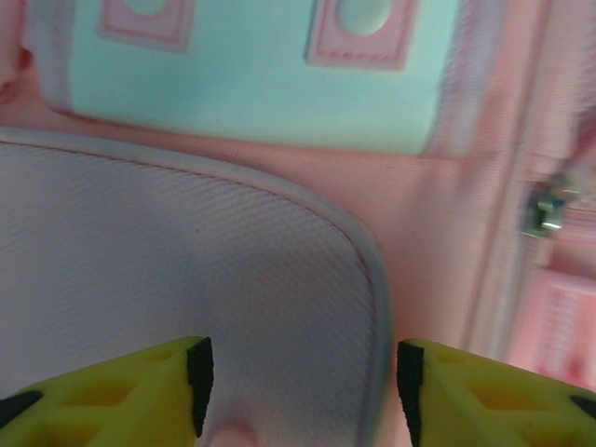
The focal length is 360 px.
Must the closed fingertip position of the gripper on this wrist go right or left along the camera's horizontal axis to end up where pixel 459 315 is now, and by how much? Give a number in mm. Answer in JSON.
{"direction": "right", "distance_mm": 43}

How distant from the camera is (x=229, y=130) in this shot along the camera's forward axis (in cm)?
9.4

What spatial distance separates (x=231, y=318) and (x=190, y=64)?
0.221 ft

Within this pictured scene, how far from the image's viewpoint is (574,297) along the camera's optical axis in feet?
0.322

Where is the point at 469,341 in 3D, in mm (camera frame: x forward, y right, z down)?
(98, 47, 32)

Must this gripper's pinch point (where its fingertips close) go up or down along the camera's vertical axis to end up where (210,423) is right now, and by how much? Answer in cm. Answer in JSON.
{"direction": "down", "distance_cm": 2.3}

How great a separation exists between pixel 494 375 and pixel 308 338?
0.044m

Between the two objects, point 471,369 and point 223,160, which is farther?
point 223,160

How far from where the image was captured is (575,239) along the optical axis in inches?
3.77

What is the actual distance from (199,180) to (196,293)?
0.102 ft

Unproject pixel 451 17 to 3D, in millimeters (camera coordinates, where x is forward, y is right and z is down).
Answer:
(84, 36, -48)

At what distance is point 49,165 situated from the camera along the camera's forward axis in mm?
103

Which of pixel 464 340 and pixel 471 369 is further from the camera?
pixel 464 340

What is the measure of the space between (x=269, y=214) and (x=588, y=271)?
0.288 feet

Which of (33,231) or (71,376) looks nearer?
(71,376)

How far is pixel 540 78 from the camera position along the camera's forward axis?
91mm

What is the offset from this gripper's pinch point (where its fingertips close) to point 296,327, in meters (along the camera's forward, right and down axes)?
(0.004, -0.002, -0.006)

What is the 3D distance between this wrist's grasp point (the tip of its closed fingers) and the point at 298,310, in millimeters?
12

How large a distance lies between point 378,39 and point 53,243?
0.104 m

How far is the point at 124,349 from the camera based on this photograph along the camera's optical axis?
0.104m

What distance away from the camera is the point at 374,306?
0.094 metres

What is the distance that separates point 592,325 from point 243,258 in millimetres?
97

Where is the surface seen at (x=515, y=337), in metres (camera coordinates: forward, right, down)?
(0.099, 0.060, 0.032)

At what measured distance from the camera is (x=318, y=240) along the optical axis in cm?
9.5

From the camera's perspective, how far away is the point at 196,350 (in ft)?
0.270
